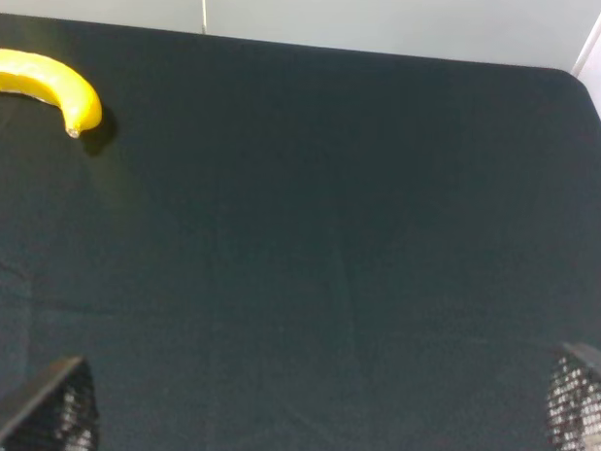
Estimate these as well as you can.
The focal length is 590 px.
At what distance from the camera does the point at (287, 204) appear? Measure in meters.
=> 0.468
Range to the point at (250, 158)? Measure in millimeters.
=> 498
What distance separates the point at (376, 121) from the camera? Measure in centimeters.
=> 54.9
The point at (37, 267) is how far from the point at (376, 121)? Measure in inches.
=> 12.3
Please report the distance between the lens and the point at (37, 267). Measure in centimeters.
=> 40.4
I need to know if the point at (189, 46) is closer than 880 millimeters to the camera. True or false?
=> true
